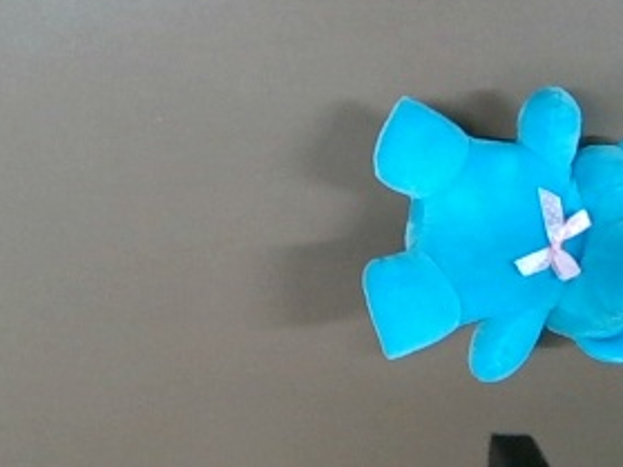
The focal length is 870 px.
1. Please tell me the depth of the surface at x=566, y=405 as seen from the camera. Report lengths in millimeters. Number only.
576
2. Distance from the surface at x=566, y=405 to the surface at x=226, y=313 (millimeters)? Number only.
228
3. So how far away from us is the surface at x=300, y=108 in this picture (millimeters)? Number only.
531
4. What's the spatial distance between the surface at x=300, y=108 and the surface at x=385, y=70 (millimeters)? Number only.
57
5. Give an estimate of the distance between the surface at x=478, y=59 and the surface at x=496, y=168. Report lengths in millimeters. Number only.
68
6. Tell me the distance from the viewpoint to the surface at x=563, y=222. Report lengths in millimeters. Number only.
514
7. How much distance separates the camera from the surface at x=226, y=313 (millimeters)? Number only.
568
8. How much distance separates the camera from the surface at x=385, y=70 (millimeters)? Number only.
523
